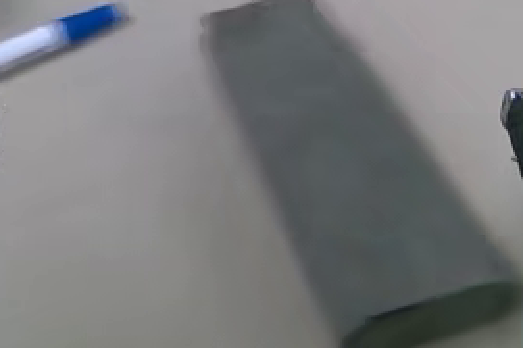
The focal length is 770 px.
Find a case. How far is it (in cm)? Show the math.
Location: (345, 170)
Edges: (274, 203), (417, 137)
Apparent span = √((417 - 274)² + (203 - 137)²) = 157 px
True span ≈ 5.6 cm
Depth = focal length × true span / apparent span = 770 × 5.6 / 157 = 27.5 cm
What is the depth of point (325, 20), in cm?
32.8
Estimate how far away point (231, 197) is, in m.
0.282
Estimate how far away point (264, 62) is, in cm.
31.1
